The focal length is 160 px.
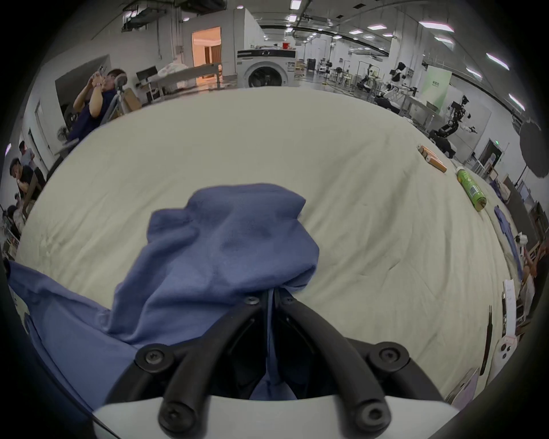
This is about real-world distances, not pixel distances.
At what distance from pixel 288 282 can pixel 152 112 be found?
0.778 m

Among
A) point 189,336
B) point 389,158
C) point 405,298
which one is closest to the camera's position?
point 189,336

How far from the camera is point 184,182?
179mm

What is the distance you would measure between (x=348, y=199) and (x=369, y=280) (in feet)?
0.294

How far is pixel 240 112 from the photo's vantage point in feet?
1.064

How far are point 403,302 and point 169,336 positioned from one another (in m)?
0.187

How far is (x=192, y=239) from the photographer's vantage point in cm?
10.4

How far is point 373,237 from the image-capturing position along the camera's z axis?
5.52 inches

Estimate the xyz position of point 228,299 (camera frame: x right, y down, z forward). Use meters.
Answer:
(-0.027, 0.046, 0.084)

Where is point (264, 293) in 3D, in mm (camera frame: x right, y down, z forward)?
(-5, 42, 86)

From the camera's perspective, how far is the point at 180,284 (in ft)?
0.275

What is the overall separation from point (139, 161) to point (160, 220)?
8.63 inches

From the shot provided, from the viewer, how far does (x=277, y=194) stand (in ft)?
0.372

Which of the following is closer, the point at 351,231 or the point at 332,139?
the point at 351,231

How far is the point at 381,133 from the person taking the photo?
315mm

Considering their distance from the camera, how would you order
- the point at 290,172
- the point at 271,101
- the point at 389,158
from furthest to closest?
the point at 271,101 > the point at 389,158 > the point at 290,172

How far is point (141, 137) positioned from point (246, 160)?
33.8 cm

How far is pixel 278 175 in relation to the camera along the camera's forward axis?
186 millimetres

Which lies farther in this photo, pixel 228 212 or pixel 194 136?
pixel 194 136

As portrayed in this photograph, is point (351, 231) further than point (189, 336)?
Yes

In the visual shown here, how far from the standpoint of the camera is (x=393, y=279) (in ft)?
0.378

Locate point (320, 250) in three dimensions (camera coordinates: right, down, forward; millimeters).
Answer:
(38, 26, 131)

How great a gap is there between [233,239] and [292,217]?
4.2 centimetres
